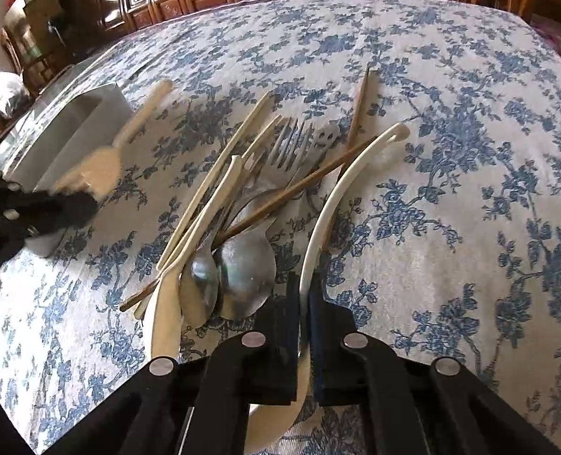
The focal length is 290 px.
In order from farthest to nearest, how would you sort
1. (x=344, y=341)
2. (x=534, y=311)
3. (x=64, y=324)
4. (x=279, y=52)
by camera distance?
(x=279, y=52) → (x=64, y=324) → (x=534, y=311) → (x=344, y=341)

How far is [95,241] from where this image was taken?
0.213 meters

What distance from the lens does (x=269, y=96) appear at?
0.263m

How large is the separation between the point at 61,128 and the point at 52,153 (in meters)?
0.037

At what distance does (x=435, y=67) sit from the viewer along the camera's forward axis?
243 millimetres

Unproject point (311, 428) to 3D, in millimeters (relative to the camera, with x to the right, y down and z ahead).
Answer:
(12, 95, 115)

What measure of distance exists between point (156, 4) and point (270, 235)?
160.8cm

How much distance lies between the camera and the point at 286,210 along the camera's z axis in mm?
185

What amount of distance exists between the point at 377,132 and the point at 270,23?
1.123ft

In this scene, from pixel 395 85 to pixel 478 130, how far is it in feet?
0.296

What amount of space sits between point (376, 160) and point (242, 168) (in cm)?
9.7

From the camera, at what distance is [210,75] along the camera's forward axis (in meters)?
0.324

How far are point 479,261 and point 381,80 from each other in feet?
0.633

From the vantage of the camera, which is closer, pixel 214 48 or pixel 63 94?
pixel 214 48

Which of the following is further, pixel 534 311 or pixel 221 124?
pixel 221 124

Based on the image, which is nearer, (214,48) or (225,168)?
(225,168)

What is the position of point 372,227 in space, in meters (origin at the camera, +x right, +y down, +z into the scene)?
(0.053, 0.001, 0.165)

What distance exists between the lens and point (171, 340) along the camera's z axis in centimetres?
13.4

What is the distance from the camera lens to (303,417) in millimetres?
118

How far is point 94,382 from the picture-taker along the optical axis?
146 millimetres

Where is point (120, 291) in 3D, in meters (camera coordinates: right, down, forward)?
(-0.112, 0.046, 0.181)

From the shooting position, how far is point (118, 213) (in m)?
0.223

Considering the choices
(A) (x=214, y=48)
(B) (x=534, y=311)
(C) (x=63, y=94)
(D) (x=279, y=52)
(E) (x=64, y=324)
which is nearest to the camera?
(B) (x=534, y=311)
